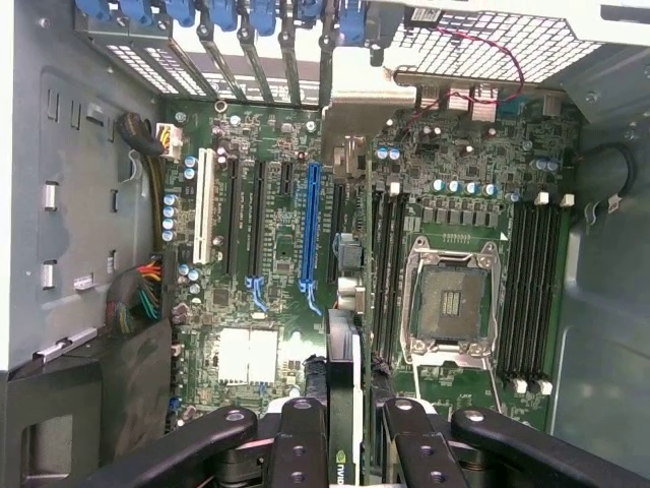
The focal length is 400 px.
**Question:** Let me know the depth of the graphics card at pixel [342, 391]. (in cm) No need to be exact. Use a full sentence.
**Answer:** The graphics card at pixel [342, 391] has a depth from the camera of 13 cm.

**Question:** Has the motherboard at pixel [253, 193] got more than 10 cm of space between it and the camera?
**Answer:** Yes.

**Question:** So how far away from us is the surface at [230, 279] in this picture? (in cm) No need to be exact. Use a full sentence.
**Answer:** The range from the camera to the surface at [230, 279] is 31 cm.

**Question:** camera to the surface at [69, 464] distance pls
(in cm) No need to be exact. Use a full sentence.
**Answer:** The surface at [69, 464] lies at roughly 19 cm from the camera.

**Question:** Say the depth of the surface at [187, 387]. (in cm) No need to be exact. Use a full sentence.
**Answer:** From the lens, the surface at [187, 387] is about 32 cm away.

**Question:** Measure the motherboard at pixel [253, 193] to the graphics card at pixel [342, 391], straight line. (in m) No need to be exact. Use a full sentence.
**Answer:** In the real scene, the motherboard at pixel [253, 193] and the graphics card at pixel [342, 391] are separated by 0.21 m, point to point.

